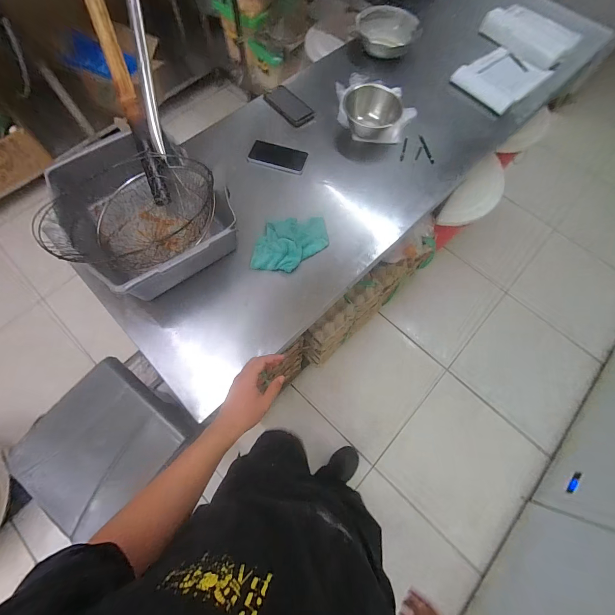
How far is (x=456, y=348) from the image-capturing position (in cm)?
160.9

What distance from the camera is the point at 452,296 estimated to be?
1606mm

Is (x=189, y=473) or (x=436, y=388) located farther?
(x=436, y=388)

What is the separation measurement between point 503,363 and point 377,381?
72.4 centimetres

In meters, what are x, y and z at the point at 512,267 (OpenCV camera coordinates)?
(1.192, -0.232, 1.712)

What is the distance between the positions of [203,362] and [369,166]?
0.727 meters

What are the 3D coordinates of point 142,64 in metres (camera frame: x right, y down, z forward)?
(-0.393, -0.578, 0.702)

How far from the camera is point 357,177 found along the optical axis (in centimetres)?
87.1

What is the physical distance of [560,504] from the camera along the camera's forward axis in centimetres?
117.2

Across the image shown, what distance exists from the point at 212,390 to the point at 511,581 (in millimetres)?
1218

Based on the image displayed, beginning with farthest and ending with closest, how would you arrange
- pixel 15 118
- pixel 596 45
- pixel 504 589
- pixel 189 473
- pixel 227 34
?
pixel 227 34
pixel 15 118
pixel 596 45
pixel 504 589
pixel 189 473

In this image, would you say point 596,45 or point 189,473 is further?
point 596,45

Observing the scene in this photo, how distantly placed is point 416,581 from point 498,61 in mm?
1923

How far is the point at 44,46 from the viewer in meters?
1.431

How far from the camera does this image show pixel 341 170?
0.874 m

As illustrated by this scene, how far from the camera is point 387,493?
4.195 feet

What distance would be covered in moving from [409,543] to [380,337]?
2.809ft

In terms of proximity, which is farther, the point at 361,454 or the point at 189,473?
the point at 361,454

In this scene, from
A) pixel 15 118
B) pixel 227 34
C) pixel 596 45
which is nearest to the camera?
pixel 596 45

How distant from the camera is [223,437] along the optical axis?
17.62 inches

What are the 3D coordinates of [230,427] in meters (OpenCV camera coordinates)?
(-0.121, 0.188, 0.461)

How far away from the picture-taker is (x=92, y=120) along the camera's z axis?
175.2 cm

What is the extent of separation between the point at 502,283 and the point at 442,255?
443 mm
